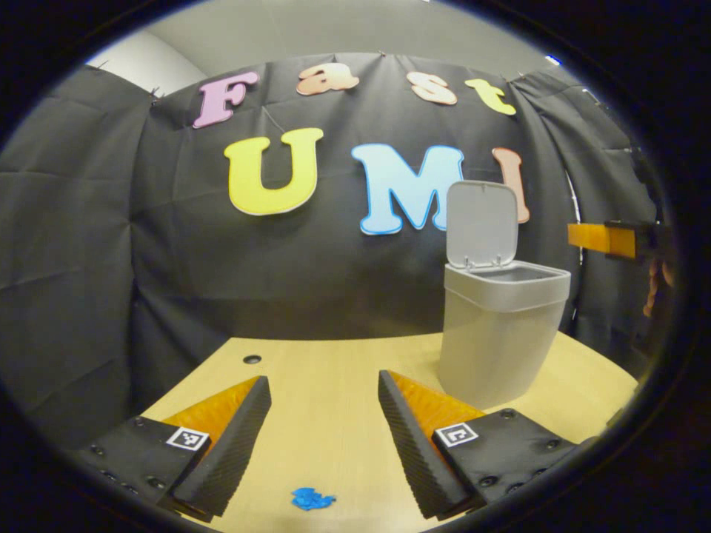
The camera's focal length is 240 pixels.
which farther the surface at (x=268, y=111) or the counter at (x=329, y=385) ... the surface at (x=268, y=111)
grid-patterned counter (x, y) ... not in this picture
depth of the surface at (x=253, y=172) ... 703mm
